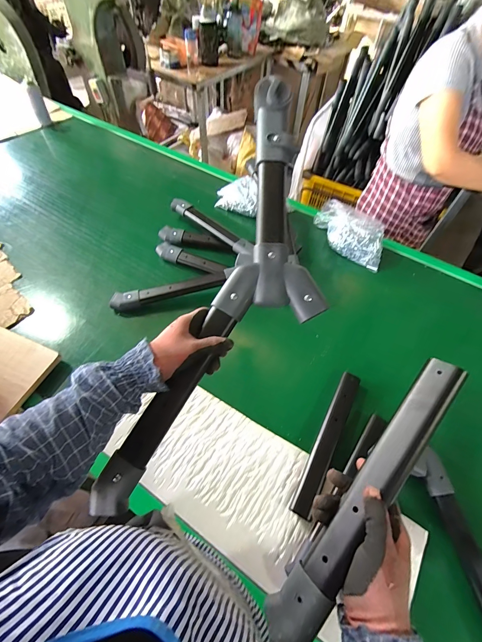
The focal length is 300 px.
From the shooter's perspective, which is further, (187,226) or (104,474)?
(187,226)

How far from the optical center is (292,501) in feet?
1.931

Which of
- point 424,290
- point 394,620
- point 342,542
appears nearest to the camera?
point 394,620

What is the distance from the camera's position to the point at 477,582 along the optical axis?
519mm

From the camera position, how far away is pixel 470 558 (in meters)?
0.545

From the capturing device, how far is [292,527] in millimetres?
565

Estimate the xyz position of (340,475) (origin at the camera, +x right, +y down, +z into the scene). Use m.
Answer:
(0.124, 0.193, 0.375)

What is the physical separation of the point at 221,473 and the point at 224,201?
926 millimetres

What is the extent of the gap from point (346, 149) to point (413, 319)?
43.25 inches

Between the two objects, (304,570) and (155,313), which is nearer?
(304,570)

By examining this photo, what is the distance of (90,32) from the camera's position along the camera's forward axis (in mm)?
1518

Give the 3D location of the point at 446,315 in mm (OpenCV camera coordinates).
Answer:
(601, -17, 881)

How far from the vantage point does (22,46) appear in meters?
1.710

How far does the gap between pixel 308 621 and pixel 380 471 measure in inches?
6.81

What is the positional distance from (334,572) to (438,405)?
21.9 cm

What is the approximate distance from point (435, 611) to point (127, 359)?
2.189 feet

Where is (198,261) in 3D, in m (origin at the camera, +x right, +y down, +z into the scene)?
(-0.132, -0.183, 0.920)

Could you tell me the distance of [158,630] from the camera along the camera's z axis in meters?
0.197

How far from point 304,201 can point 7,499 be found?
1893 mm

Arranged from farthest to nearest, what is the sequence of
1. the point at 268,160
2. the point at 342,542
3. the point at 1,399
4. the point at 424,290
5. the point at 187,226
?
the point at 187,226 → the point at 424,290 → the point at 1,399 → the point at 268,160 → the point at 342,542

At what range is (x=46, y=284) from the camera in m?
0.885

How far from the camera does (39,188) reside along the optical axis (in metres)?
1.178

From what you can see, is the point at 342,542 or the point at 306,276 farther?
the point at 306,276
